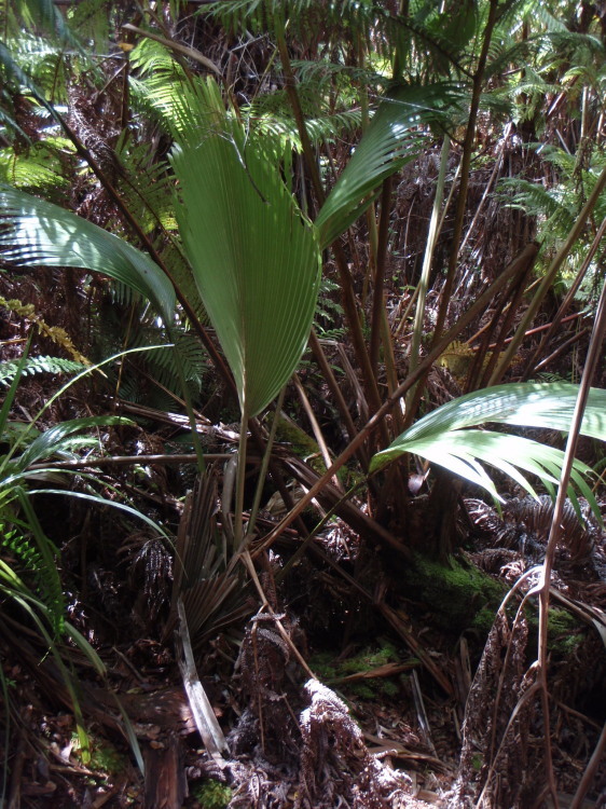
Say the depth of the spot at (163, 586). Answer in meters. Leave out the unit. 2.43
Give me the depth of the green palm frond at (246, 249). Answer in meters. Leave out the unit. 2.15
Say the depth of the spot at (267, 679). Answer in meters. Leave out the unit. 2.10
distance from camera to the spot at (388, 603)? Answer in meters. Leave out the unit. 2.69
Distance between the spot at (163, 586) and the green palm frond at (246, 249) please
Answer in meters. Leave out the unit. 0.96
